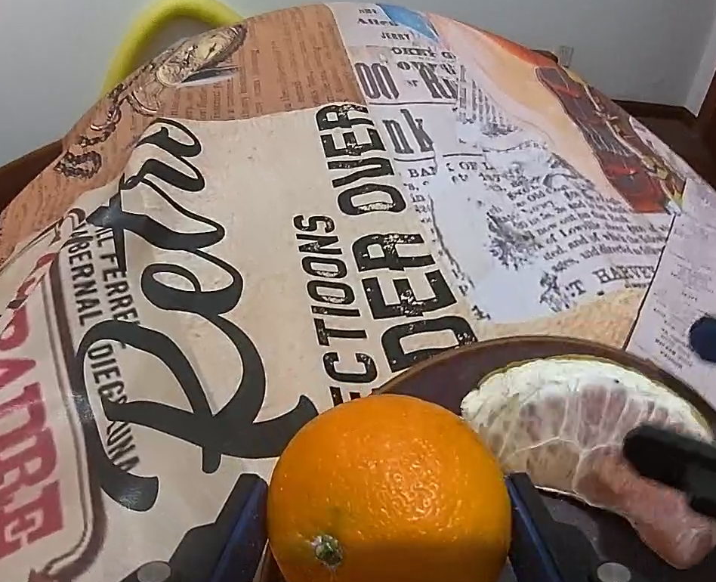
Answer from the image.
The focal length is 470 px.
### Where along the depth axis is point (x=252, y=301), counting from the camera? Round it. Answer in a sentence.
From the look of it, point (x=252, y=301) is 22 cm from the camera.

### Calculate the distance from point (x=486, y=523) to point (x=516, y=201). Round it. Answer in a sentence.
Measured point to point, point (x=486, y=523) and point (x=516, y=201) are 23 cm apart.

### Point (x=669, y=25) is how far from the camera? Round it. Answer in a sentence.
In camera coordinates, point (x=669, y=25) has a depth of 137 cm.

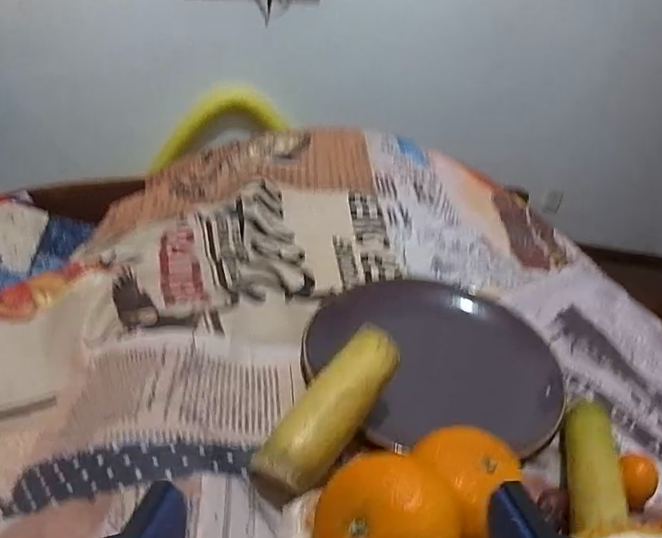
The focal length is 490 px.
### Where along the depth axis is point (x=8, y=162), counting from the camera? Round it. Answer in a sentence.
From the look of it, point (x=8, y=162) is 139 cm from the camera.

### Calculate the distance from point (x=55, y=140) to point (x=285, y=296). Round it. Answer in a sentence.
Measured point to point, point (x=55, y=140) and point (x=285, y=296) are 139 cm apart.

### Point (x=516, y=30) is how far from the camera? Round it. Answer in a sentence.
In camera coordinates, point (x=516, y=30) has a depth of 149 cm.

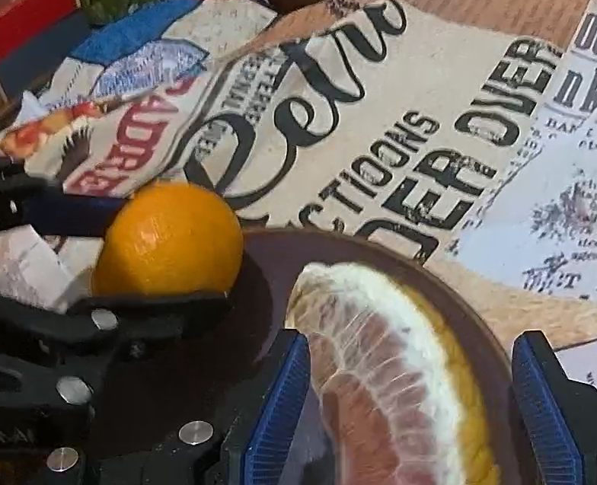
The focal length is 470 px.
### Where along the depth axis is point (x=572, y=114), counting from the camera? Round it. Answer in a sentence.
From the look of it, point (x=572, y=114) is 26 cm from the camera.

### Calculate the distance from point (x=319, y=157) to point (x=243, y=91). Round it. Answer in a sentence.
Measured point to point, point (x=319, y=157) and point (x=243, y=91) are 10 cm apart.

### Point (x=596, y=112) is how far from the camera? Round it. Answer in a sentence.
In camera coordinates, point (x=596, y=112) has a depth of 25 cm.

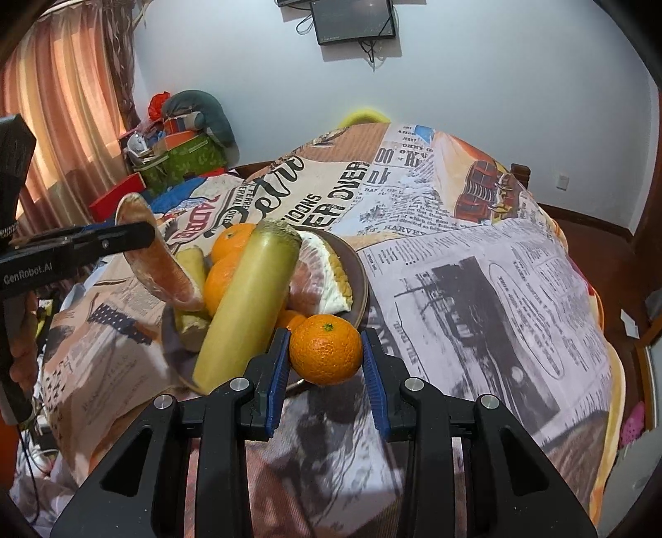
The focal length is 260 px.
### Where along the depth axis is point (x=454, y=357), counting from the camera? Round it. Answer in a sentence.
From the look of it, point (x=454, y=357) is 16 cm from the camera.

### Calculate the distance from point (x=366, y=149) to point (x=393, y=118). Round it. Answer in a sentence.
Measured point to point, point (x=366, y=149) and point (x=393, y=118) are 95 cm apart.

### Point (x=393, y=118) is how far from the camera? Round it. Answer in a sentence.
In camera coordinates, point (x=393, y=118) has a depth of 116 cm.

